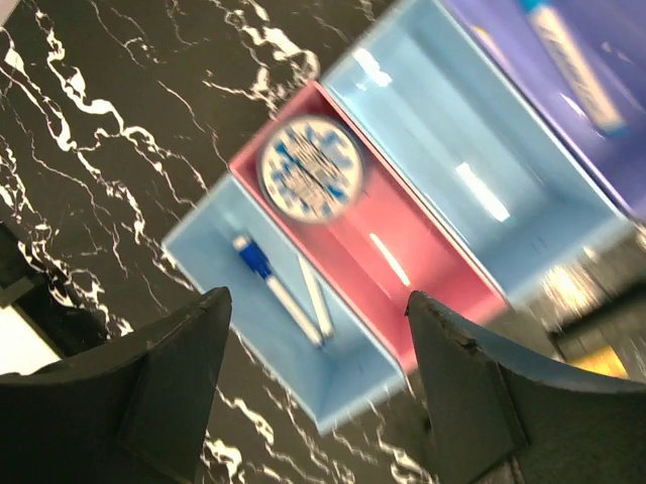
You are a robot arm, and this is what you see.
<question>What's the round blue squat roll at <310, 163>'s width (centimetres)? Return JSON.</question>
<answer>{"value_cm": 6.3}</answer>
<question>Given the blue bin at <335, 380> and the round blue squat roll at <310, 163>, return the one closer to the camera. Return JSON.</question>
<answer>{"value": "round blue squat roll"}</answer>
